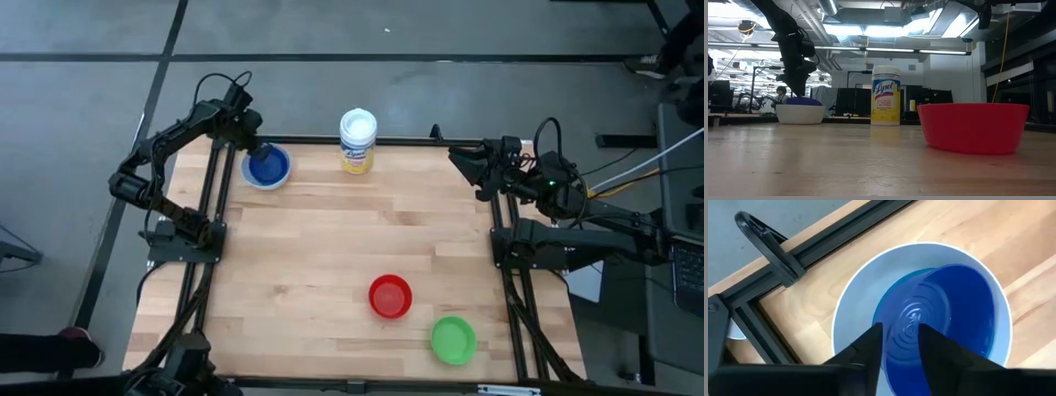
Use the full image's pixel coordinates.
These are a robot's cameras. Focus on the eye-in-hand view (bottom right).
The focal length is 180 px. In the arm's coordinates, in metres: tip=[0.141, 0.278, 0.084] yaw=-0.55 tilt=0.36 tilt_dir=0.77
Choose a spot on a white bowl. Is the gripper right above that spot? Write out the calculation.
White bowl: pixel (848, 300)
Where the gripper would land: (885, 315)
Gap right in the picture ≈ -0.039 m
Gap up in the picture ≈ 0.017 m
Picture right, in the arm's axes = (cos(yaw), sin(yaw)) = (cos(-0.55), sin(-0.55)) = (0.853, -0.523)
Picture up, in the arm's axes = (-sin(yaw), cos(yaw)) = (0.523, 0.853)
Move = gap right × picture right + gap up × picture up = -0.039 × (0.853, -0.523) + 0.017 × (0.523, 0.853) = (-0.024, 0.035) m
Target = tip + move = (0.141, 0.278) + (-0.024, 0.035) = (0.117, 0.313) m
Length of the move = √((-0.024)² + 0.035²) = 0.042 m
Lined up (within 0.02 m)? 0.042 ≥ 0.02, so no
